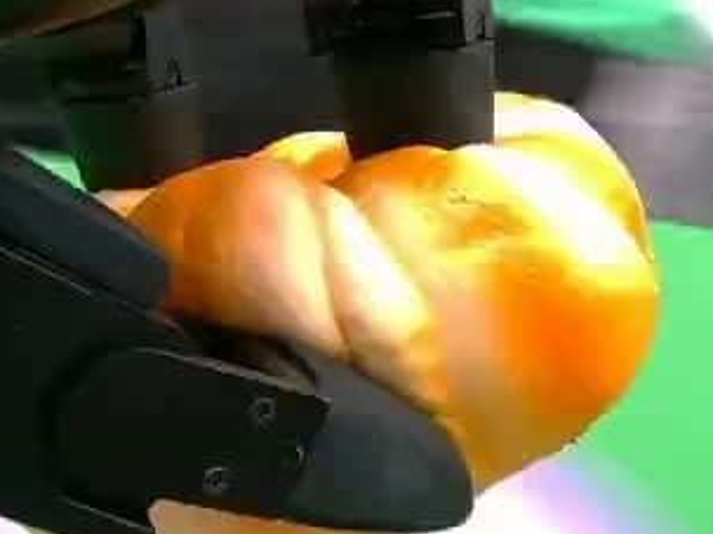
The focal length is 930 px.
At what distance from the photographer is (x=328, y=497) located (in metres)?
0.103

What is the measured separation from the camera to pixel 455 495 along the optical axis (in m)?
0.118

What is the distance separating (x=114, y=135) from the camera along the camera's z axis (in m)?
0.151

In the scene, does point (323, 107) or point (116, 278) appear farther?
point (323, 107)

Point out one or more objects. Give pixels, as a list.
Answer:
- roll (403, 306)

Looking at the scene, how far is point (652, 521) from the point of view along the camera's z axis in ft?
1.031

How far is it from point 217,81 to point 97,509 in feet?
2.865

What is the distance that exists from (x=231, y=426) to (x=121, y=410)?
1.2 cm

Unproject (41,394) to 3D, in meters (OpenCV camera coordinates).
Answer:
(-0.029, 0.012, 0.086)

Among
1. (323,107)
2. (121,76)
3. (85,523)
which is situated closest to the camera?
(85,523)

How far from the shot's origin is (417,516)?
0.371ft

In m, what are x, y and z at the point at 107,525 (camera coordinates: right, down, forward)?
(-0.024, 0.025, 0.092)

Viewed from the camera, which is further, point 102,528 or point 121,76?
point 121,76

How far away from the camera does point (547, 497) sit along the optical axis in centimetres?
30.9

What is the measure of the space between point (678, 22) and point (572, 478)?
2.676 ft

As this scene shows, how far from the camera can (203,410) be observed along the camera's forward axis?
93 mm

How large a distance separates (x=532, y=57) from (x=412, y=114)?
890 millimetres

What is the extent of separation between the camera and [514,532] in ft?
0.942
